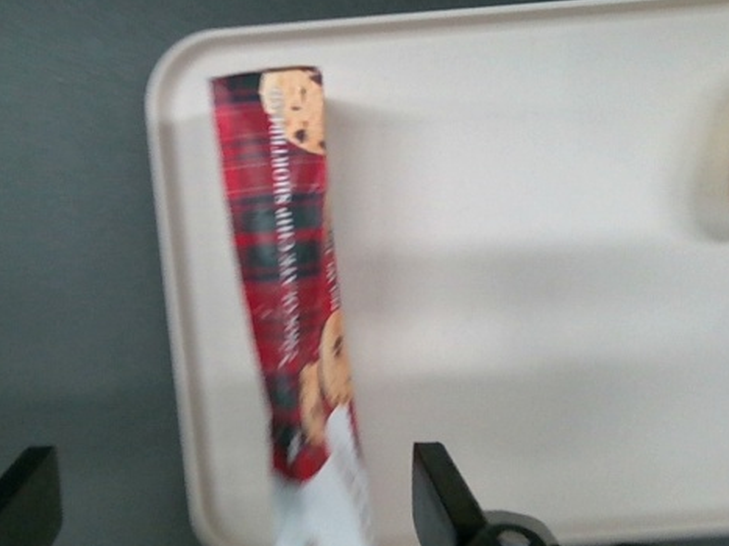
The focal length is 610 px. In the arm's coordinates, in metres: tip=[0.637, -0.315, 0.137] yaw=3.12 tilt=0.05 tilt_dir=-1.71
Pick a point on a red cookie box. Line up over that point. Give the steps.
Red cookie box: pixel (295, 292)
Going straight down, the gripper lands at: (248, 327)
Error right in the image ≈ 0.019 m
Error up in the image ≈ 0.033 m
Image right, in the arm's axes = (cos(yaw), sin(yaw)) = (cos(3.12), sin(3.12)) = (-1.000, 0.022)
Image up, in the arm's axes = (-sin(yaw), cos(yaw)) = (-0.022, -1.000)
Move = error right × image right + error up × image up = 0.019 × (-1.000, 0.022) + 0.033 × (-0.022, -1.000) = (-0.020, -0.033) m
Target = tip + move = (0.637, -0.315) + (-0.020, -0.033) = (0.617, -0.348) m
Length of the move = √((-0.020)² + (-0.033)²) = 0.039 m
Lined up to begin with (within 0.02 m)? 0.039 ≥ 0.02, so no
